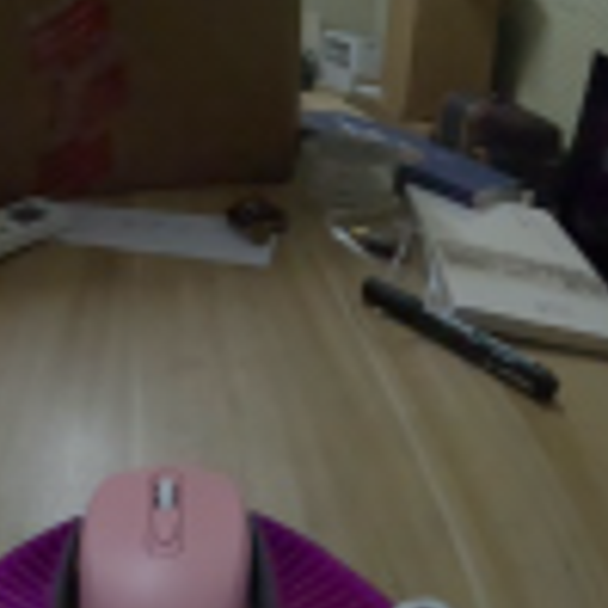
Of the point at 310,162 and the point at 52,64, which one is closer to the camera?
the point at 52,64

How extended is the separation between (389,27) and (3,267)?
2.301 m

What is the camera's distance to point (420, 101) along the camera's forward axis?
81.45 inches

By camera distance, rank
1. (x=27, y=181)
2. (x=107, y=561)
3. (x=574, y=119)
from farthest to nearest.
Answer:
(x=574, y=119) → (x=27, y=181) → (x=107, y=561)

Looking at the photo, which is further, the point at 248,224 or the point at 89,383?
the point at 248,224

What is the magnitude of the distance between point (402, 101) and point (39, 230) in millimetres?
1982

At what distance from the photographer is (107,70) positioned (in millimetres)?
416

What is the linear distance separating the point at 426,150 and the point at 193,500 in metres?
0.603

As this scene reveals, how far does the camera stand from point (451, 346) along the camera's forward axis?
0.330 metres

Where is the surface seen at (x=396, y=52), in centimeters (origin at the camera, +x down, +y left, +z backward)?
(-107.0, -45.8, -213.3)

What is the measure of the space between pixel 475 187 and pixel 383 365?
0.988ft

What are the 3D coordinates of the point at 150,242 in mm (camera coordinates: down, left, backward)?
(-49, 117, -403)

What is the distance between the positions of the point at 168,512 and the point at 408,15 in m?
2.226

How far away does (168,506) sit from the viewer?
13.1cm

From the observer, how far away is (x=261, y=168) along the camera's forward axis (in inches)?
20.93

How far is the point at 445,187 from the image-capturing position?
1.738ft

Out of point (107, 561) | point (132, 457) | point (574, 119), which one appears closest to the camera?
point (107, 561)

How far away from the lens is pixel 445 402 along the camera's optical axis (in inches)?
11.43

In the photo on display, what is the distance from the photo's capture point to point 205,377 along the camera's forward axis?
11.05 inches

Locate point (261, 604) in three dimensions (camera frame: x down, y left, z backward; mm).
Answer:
(72, 6, -115)

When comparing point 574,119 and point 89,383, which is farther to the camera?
point 574,119

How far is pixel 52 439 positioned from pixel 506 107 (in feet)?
6.050

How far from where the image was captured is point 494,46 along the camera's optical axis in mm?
2126
